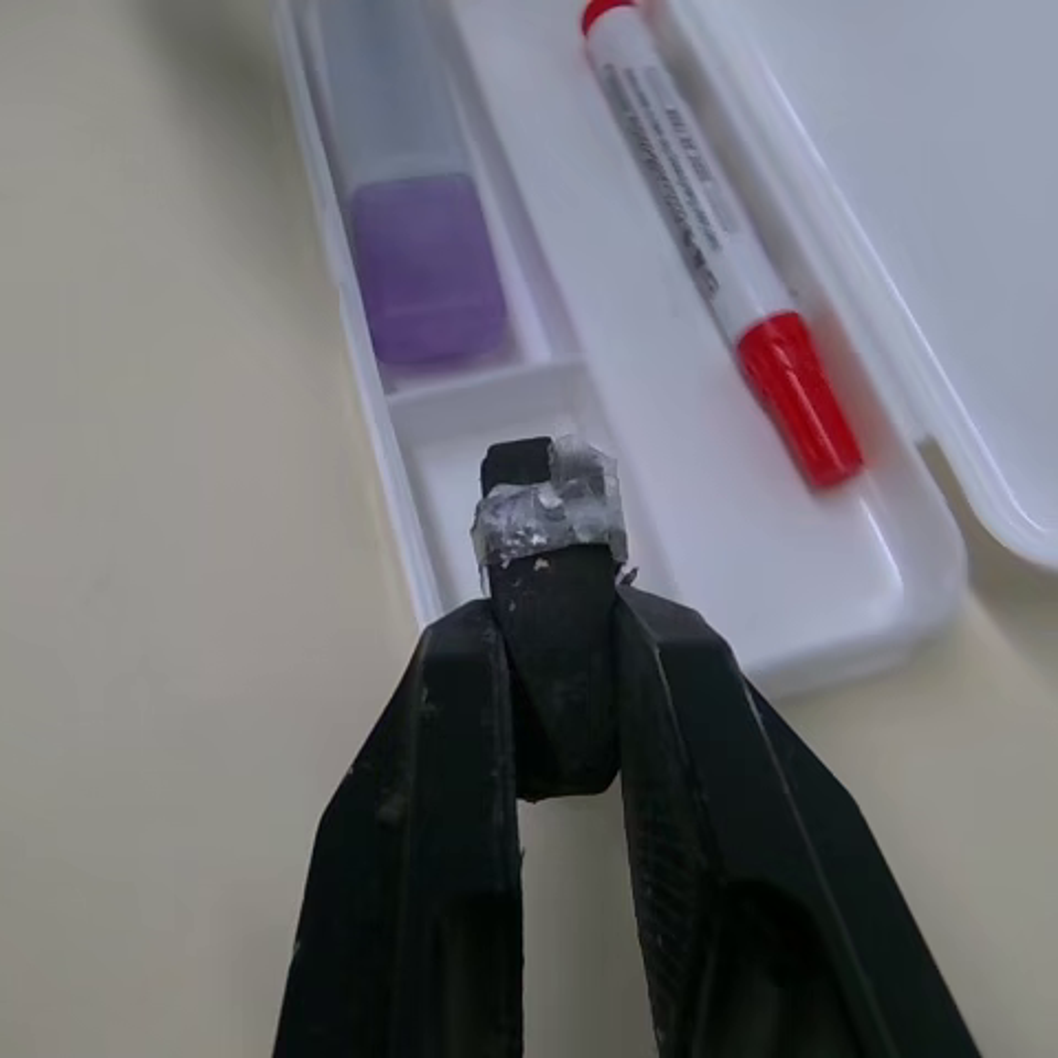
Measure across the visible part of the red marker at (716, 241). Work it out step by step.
Actual span ~ 1.3 cm
Endpoints: (687, 257), (747, 225)
Apparent span = sqrt((747 - 687)**2 + (257 - 225)**2) = 68 px
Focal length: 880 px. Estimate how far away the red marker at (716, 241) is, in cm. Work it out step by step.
Depth = focal length * actual span / apparent span = 880 * 1.3 / 68 = 16.8 cm
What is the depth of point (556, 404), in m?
0.161
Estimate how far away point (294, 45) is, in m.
0.202
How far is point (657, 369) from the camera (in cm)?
16.5
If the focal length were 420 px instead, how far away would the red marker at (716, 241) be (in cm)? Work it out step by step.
Depth = focal length * actual span / apparent span = 420 * 1.3 / 68 = 8.0 cm
